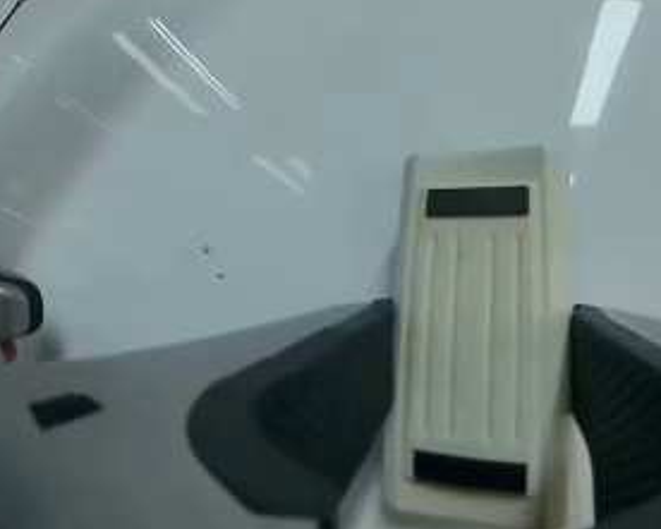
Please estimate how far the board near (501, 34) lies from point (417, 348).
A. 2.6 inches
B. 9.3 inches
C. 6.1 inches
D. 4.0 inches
C.
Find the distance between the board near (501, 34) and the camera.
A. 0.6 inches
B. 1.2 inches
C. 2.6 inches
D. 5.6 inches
D.
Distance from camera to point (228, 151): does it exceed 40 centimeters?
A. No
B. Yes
A.
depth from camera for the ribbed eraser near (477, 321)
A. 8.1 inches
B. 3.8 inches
B.
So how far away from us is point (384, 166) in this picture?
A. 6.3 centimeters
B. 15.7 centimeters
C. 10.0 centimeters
B.
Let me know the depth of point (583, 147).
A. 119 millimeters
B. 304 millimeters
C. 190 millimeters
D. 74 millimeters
A.
